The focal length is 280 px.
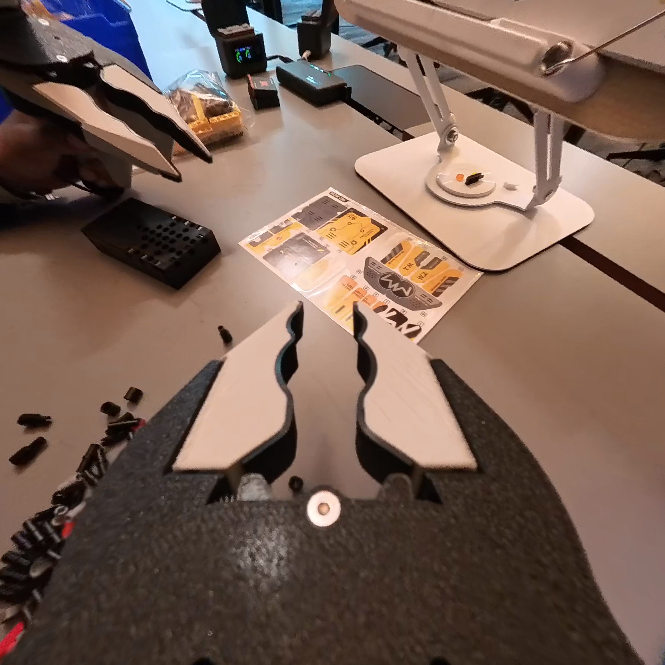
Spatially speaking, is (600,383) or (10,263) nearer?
(600,383)

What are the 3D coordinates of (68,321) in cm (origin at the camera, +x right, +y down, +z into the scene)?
(-21.3, -0.9, 22.5)

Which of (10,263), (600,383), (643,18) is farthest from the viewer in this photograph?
(10,263)

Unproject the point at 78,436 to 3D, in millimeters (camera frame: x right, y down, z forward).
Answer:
(-162, 67, 178)

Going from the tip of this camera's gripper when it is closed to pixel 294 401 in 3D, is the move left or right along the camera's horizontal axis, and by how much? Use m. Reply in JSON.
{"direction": "left", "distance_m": 0.025}

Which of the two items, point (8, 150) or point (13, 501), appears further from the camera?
point (8, 150)

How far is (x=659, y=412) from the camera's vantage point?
0.181 m

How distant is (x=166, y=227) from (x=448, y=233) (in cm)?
26.3

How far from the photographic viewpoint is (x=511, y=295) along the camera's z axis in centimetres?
23.4

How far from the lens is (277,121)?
16.25 inches

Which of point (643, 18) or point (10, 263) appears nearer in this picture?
point (643, 18)

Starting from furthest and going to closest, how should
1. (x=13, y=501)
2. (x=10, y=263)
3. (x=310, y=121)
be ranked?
(x=310, y=121)
(x=10, y=263)
(x=13, y=501)

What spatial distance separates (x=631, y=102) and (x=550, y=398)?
6.32 inches

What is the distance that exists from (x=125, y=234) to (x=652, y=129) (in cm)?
34.4

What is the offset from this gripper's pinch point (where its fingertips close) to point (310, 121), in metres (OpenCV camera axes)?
(-0.033, -0.297, 0.259)

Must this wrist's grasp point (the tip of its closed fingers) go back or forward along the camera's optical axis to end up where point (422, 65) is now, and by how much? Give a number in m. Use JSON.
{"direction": "forward", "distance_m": 0.112}

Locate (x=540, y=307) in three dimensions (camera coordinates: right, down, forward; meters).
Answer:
(0.169, -0.020, 0.227)

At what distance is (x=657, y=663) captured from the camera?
4.84 inches

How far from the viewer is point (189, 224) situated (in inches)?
9.92

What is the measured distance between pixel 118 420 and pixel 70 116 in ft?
0.700

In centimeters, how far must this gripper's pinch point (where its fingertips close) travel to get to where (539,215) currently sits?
26.7

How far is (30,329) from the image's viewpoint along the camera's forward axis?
0.222m

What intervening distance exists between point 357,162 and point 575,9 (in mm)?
237

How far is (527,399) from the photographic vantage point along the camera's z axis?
18.7 centimetres

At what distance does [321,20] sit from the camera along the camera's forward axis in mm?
502

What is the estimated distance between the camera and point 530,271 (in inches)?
9.78

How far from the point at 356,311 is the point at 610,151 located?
2.495 meters
